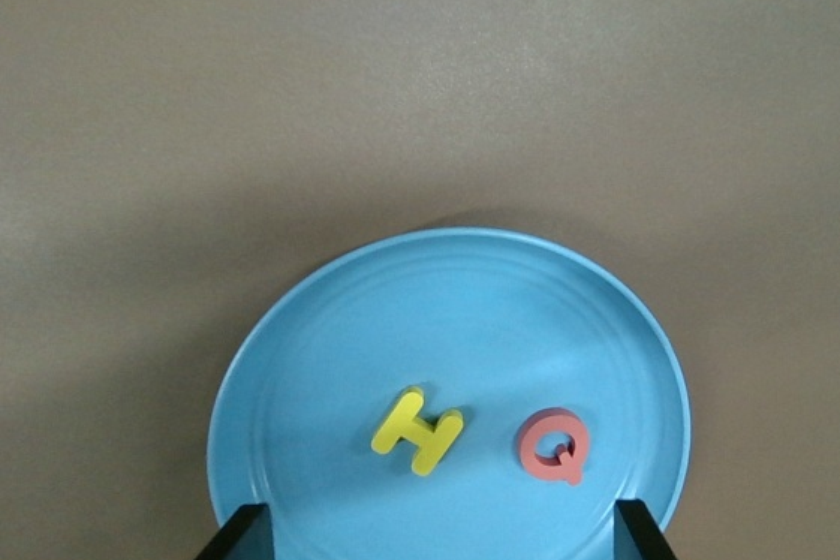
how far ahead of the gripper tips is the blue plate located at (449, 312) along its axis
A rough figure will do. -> roughly 8 cm
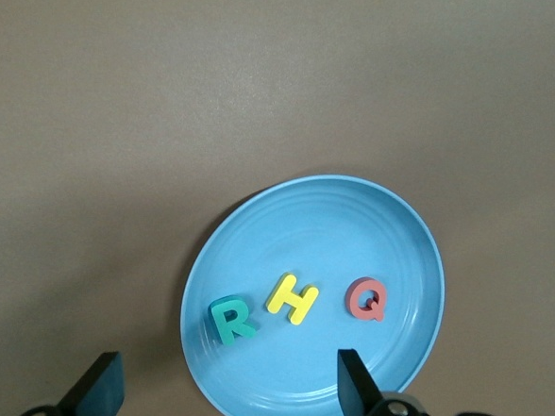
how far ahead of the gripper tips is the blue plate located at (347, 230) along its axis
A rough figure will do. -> roughly 11 cm
